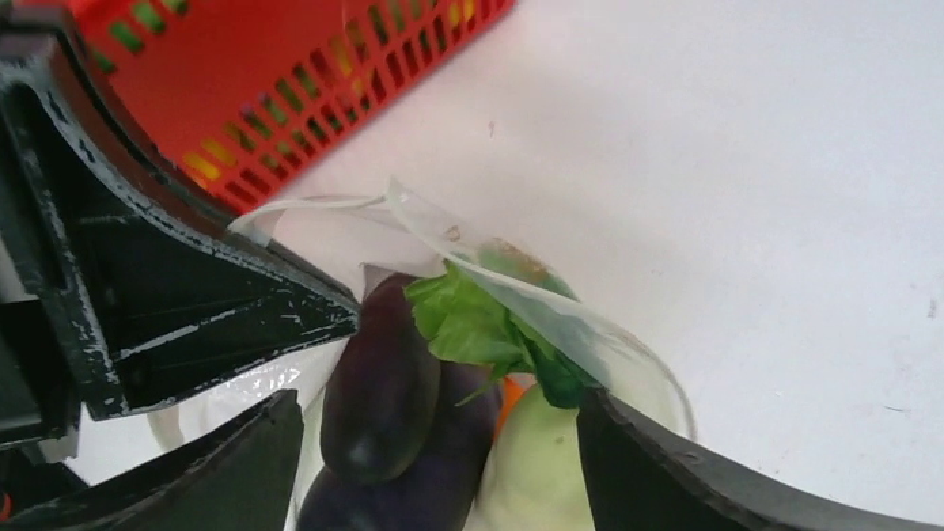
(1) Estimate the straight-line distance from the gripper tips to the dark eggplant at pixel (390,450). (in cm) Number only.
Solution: 6.7
